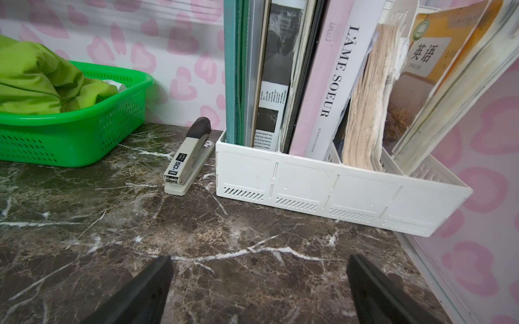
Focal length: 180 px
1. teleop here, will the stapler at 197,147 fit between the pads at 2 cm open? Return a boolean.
false
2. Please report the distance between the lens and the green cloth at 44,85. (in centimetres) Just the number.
22.1
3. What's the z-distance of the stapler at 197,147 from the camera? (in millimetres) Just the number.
312
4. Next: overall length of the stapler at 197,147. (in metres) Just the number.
0.143
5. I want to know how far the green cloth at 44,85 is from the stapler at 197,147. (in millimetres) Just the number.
192
